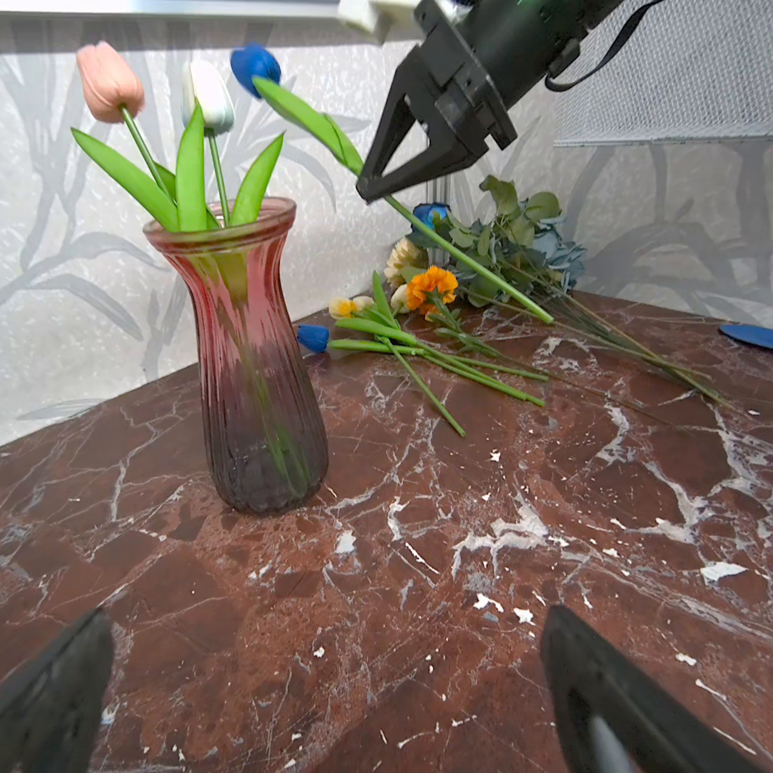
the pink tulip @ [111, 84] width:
0.031 m
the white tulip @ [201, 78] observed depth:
0.288 m
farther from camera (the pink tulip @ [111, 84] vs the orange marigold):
The orange marigold
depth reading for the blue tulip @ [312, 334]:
0.593 m
